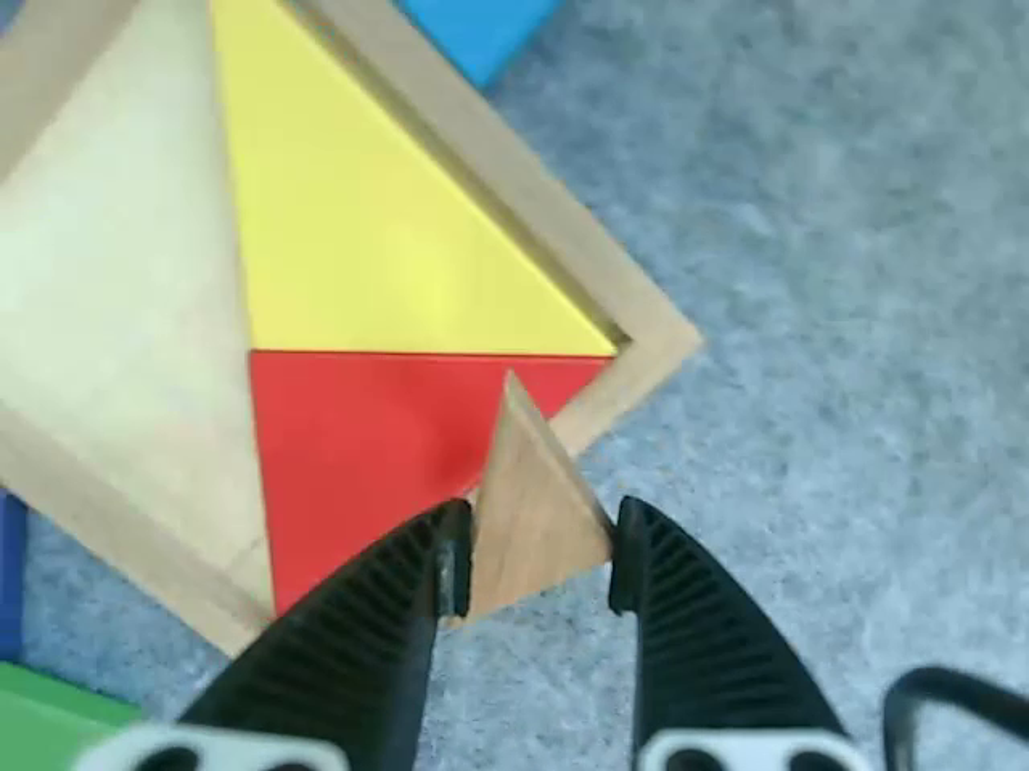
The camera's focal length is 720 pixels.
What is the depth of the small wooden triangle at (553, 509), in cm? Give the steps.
Real span ≈ 2.2 cm
Endpoints: (475, 498), (607, 518)
Span in pixels = √((607 - 475)² + (518 - 498)²) = 134 px
Distance = focal length · real span / span in pixels = 720 · 2.2 / 134 = 11.8 cm
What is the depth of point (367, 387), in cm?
13.8
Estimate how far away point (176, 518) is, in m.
0.15
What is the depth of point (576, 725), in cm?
17.4
